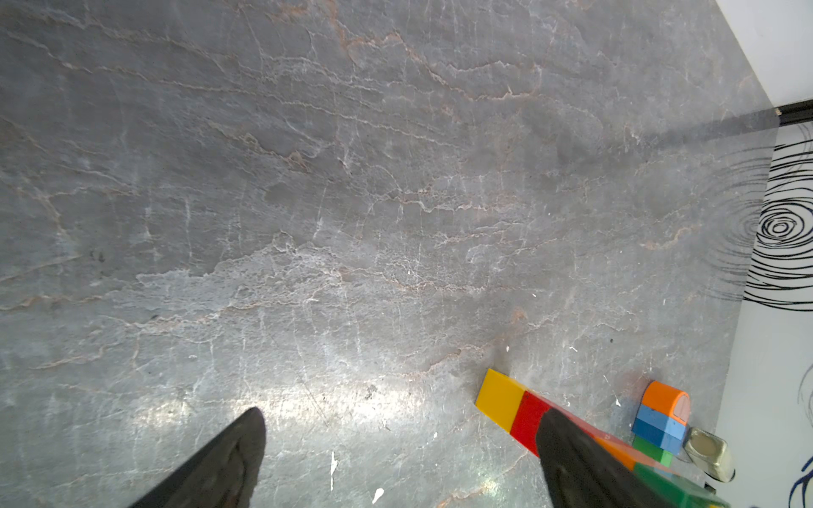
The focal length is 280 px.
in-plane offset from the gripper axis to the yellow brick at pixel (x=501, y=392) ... 8cm right / 10cm down
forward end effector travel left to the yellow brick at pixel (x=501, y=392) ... 9cm
